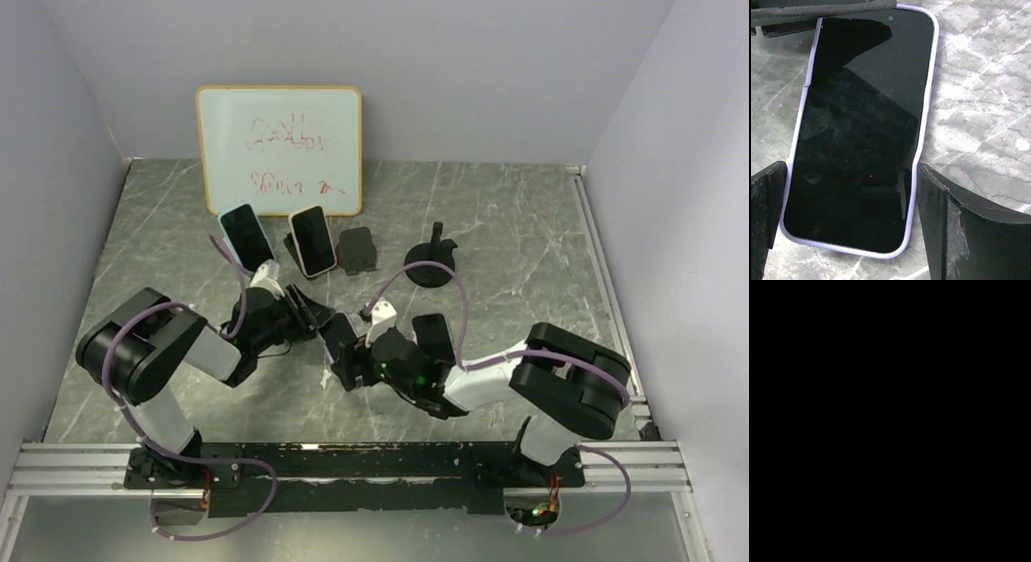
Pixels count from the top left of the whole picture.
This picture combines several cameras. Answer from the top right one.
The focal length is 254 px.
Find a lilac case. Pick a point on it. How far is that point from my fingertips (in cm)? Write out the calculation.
Where the fingertips would meet: at (852, 170), depth: about 14.9 cm
Lilac case: at (861, 129), depth: about 15.6 cm
Forward = object depth - fingertip depth = 15.6 - 14.9 = 0.7 cm
Right of the fingertips: about 0.5 cm
Down from the fingertips: about -2.5 cm
Distance = sqrt(forward^2 + right^2 + down^2) = sqrt(0.7^2 + 0.5^2 + (-2.5)^2) = 2.6 cm
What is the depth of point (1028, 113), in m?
0.142
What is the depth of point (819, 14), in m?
0.133
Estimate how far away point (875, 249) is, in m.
0.145
